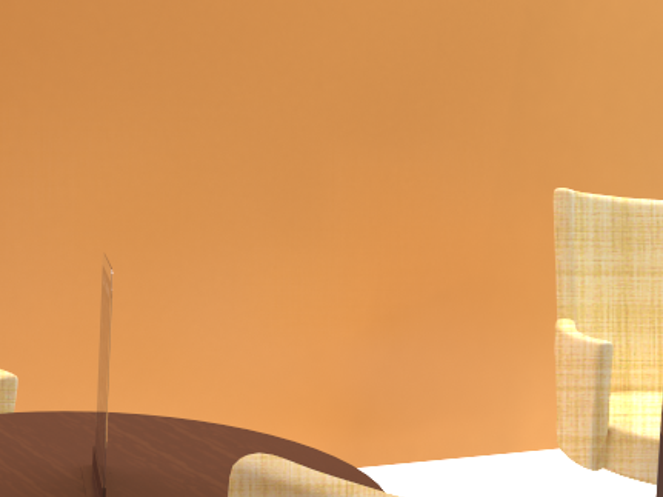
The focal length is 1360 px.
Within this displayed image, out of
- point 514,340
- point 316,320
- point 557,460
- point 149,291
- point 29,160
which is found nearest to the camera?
point 29,160

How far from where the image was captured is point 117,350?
3.75 metres

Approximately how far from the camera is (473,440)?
14.6 feet

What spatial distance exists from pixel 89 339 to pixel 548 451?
179 cm

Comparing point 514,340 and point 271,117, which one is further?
point 514,340

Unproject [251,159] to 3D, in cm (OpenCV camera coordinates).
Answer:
(-23, -25, 389)

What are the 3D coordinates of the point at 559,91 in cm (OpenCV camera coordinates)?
(71, -50, 442)

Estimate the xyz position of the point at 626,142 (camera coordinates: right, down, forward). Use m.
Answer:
(0.95, -0.35, 4.60)

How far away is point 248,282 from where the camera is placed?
12.9 ft

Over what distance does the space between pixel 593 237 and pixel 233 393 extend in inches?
43.0

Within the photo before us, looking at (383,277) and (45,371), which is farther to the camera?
(383,277)

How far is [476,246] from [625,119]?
27.3 inches

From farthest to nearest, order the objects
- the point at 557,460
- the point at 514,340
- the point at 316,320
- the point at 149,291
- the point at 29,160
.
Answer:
the point at 557,460 → the point at 514,340 → the point at 316,320 → the point at 149,291 → the point at 29,160

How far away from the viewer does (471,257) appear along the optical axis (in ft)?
14.2

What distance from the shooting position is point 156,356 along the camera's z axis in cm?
381

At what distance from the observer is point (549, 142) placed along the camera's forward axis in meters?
4.43

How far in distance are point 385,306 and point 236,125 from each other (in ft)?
2.50

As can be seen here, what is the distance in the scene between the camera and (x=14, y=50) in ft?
11.4

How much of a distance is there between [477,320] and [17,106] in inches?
65.3

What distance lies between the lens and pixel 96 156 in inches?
143

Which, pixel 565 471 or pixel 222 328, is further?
pixel 565 471

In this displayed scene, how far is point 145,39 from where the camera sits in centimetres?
366

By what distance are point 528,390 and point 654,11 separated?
1295mm
